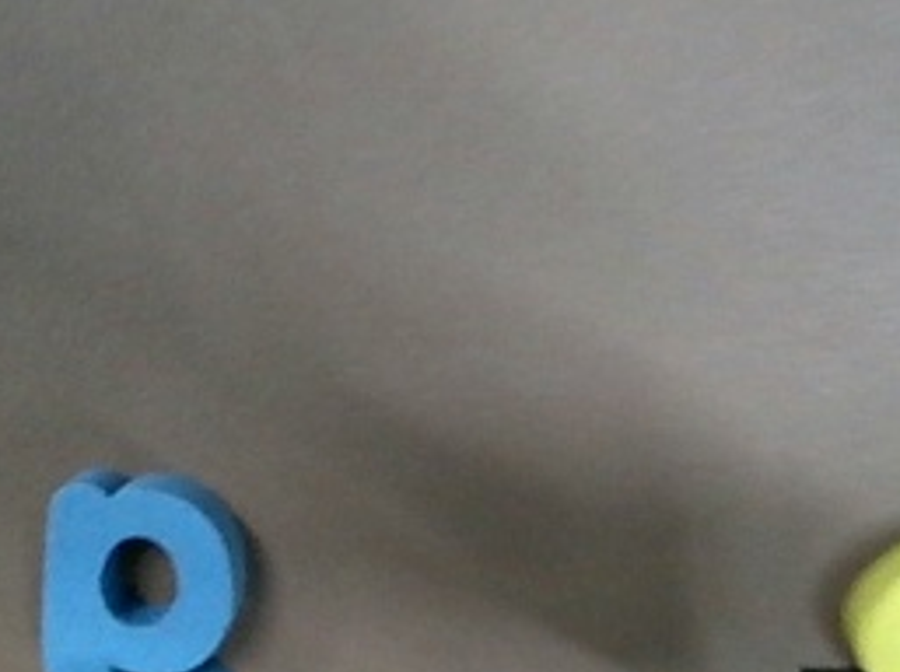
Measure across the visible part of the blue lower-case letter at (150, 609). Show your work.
Physical span: about 2.5 cm
Opposite edges: (43, 609), (239, 609)
Span in the image = 239 - 43 = 196 px
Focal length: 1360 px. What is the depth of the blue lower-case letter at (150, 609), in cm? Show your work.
Depth = focal length * physical span / span in the image = 1360 * 2.5 / 196 = 17.3 cm
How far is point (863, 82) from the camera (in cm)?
16.2
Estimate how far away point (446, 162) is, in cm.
16.7
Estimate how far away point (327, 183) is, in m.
0.168
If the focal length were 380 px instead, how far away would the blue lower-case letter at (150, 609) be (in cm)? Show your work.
Depth = focal length * physical span / span in the image = 380 * 2.5 / 196 = 4.8 cm
